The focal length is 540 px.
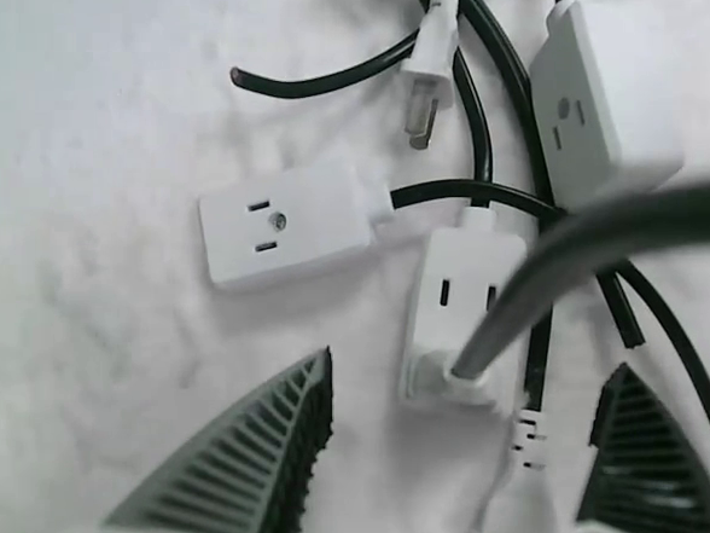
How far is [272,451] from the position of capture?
0.093 m

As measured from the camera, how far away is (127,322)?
186mm

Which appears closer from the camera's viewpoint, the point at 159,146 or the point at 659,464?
the point at 659,464

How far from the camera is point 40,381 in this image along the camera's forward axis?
19.0cm

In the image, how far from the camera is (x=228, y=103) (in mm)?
190

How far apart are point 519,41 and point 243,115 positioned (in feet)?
0.306

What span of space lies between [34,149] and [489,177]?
0.545ft

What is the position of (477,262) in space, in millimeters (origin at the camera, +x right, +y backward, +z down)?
(35, -157, -1)

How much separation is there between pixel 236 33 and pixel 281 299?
0.315 feet

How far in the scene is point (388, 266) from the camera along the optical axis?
0.554ft

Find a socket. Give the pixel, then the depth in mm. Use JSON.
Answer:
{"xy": [459, 296], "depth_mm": 157}

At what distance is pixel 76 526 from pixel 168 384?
54 mm

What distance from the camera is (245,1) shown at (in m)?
0.194

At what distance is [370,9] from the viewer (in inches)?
7.18

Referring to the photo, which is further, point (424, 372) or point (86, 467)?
point (86, 467)

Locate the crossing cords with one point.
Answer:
[479,132]

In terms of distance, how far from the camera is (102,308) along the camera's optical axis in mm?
189

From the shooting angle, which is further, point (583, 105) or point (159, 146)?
point (159, 146)

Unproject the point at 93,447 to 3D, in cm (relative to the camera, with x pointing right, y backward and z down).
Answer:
(-8.6, -18.2, 6.0)
